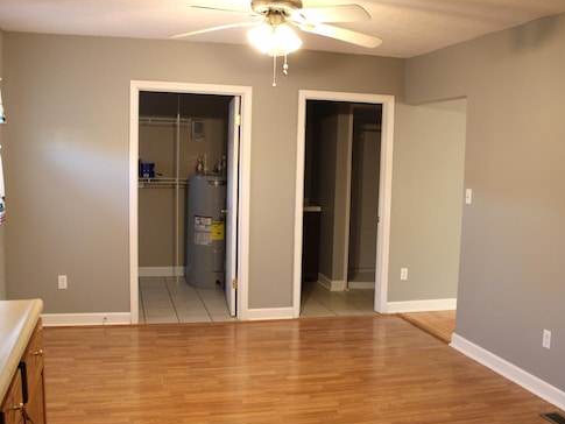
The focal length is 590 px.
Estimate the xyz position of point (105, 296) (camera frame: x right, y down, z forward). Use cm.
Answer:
(-149, 71, 504)

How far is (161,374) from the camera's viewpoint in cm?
394

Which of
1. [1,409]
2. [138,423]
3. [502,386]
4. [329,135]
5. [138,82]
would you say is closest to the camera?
[1,409]

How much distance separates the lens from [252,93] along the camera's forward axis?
512 cm

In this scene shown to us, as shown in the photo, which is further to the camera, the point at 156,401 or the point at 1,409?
the point at 156,401

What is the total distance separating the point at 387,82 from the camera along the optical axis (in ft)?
17.8

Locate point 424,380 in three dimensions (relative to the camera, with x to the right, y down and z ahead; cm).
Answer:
(95, 113, 395)

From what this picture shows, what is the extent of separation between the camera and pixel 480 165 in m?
4.36

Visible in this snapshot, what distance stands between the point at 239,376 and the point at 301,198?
6.23ft

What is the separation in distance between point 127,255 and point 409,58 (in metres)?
3.05

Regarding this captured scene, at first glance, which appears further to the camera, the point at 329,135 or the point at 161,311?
the point at 329,135

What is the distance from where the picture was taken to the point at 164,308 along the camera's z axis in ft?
18.4

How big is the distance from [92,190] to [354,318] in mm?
2566

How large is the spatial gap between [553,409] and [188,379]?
2.27m

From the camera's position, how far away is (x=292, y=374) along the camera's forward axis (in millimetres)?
4003

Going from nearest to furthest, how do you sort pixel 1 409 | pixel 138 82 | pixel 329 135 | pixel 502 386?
pixel 1 409 < pixel 502 386 < pixel 138 82 < pixel 329 135

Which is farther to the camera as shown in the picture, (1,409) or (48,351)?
(48,351)

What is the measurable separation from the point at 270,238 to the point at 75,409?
7.75ft

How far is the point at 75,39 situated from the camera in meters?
4.82

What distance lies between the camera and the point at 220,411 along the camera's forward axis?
133 inches

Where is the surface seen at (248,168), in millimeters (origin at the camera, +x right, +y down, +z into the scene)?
(-292, -378, 5166)

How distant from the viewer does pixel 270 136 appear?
5197 mm

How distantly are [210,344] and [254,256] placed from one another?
0.97 meters
